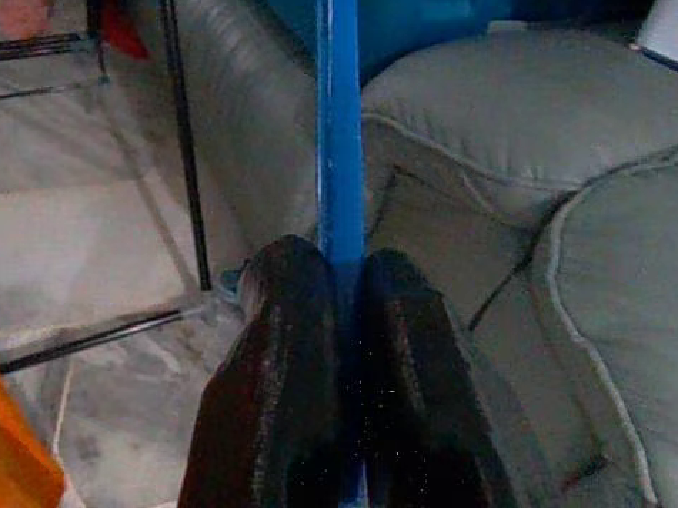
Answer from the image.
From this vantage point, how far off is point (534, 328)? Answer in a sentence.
Point (534, 328) has a depth from the camera of 0.456 m.
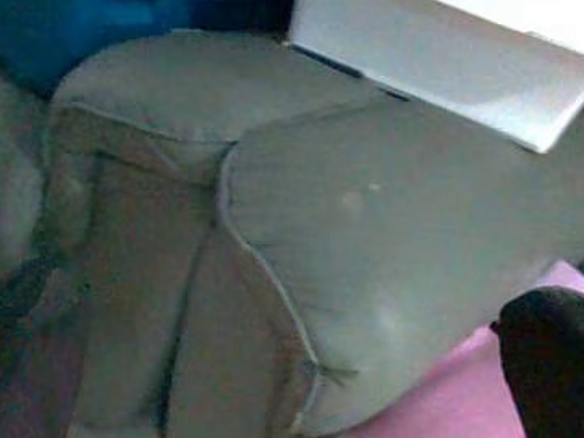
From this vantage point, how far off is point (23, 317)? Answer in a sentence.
Point (23, 317) has a depth from the camera of 0.074 m.
